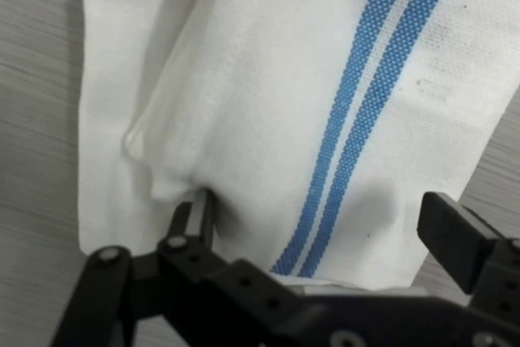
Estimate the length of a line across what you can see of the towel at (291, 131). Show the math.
Physical size: about 18.1 cm
Endpoints: (79, 131), (491, 131)
Size in the image = 491 - 79 = 412 px
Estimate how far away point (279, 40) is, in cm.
14.2
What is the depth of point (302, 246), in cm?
17.4
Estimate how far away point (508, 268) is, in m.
0.101
